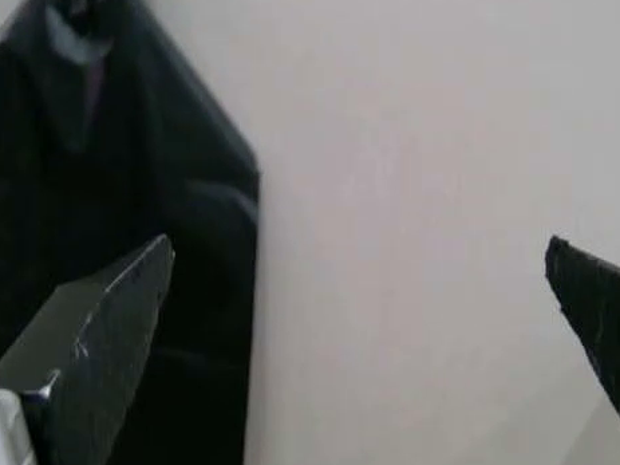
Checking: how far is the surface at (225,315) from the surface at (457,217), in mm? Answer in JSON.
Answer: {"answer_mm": 215}
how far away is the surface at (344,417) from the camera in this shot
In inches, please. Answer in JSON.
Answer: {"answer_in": 16.4}
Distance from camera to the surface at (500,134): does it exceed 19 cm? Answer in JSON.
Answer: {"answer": true}
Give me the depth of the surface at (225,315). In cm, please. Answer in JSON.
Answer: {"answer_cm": 38.7}
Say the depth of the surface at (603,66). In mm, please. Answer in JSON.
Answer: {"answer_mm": 360}
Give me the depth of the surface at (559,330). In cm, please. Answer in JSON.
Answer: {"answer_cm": 39.6}
